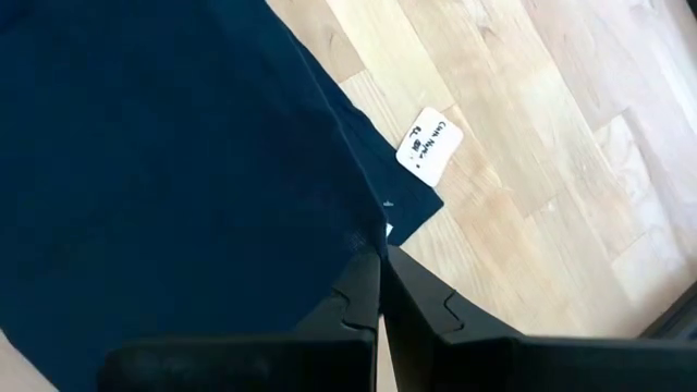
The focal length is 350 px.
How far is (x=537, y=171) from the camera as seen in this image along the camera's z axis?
0.26m

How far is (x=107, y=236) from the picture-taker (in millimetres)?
192

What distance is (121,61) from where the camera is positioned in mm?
197

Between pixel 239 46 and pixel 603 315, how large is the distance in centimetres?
32.2

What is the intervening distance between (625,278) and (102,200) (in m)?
0.37

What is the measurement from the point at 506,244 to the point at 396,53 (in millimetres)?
155

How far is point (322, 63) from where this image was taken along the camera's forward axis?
22.9cm

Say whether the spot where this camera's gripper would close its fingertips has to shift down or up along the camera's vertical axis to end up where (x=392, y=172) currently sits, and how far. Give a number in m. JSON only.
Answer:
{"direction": "up", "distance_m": 0.036}

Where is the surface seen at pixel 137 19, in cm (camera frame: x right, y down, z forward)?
(-12.1, -10.2, 19.9)

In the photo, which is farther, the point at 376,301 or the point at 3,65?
the point at 3,65

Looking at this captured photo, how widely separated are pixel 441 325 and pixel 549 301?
0.791 feet

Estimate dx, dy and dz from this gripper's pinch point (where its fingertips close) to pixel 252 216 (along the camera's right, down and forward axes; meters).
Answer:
(-0.069, -0.008, 0.100)

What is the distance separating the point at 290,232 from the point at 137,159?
9.5cm

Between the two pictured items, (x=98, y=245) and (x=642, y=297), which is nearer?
(x=98, y=245)

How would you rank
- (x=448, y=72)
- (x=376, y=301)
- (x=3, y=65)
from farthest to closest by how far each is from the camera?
(x=448, y=72) → (x=3, y=65) → (x=376, y=301)

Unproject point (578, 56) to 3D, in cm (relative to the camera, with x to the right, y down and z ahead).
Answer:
(18.1, -11.3, 27.7)

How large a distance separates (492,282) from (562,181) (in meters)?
0.10

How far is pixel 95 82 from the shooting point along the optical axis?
0.634 ft

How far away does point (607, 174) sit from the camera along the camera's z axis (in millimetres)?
276

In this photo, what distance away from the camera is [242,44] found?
0.687ft

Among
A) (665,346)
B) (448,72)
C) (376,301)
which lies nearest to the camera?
(665,346)

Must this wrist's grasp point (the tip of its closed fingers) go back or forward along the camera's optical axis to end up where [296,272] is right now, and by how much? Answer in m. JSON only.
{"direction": "forward", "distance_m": 0.102}

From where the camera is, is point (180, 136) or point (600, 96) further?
point (600, 96)

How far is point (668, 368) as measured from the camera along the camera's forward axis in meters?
0.04

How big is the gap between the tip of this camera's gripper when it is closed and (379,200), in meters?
0.12

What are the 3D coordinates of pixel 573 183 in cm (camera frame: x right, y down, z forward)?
(17.1, -1.2, 26.8)

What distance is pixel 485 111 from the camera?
254 mm
